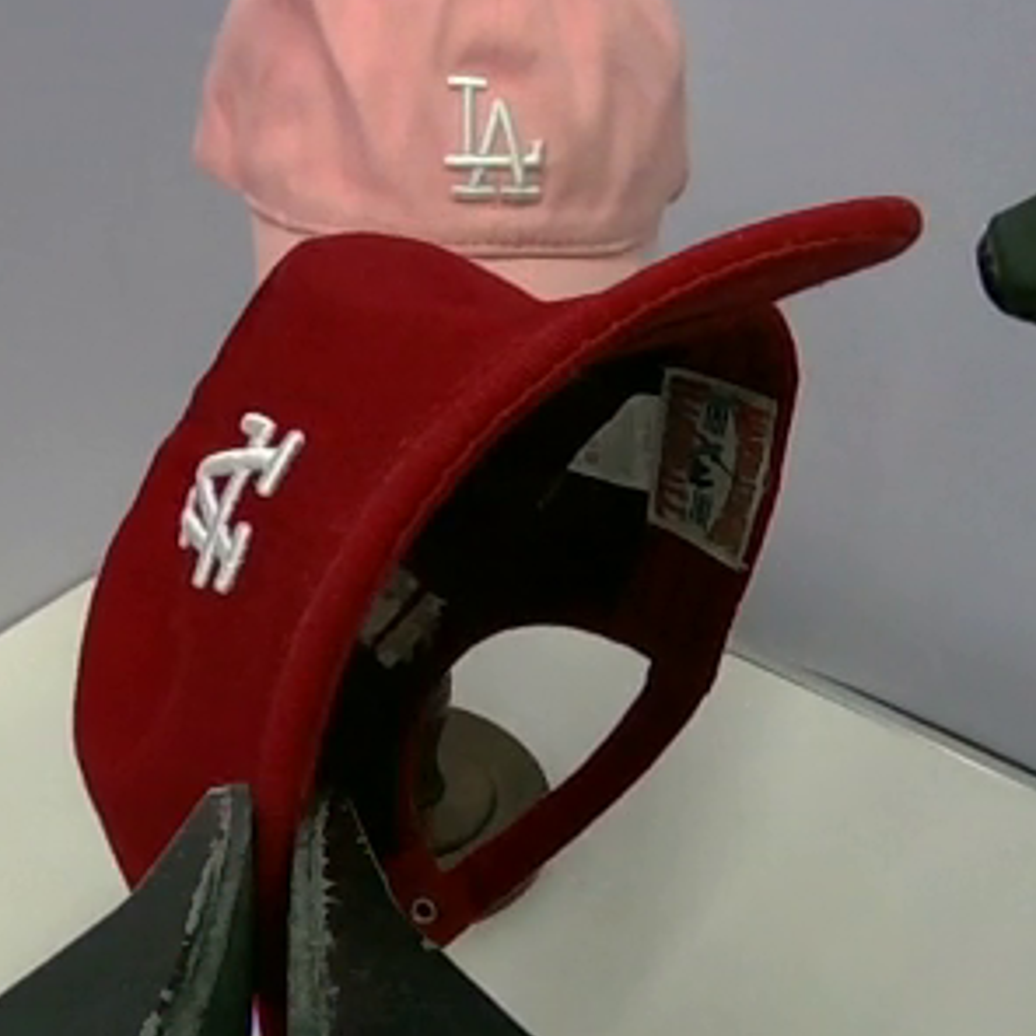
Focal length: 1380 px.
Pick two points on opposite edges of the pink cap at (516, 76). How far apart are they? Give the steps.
Physical span ≈ 16.4 cm
Endpoints: (215, 51), (685, 91)
Span in the image = √((685 - 215)² + (91 - 51)²) = 472 px
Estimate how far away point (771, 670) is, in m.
0.868
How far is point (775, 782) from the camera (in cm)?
77.8
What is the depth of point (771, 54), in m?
0.732
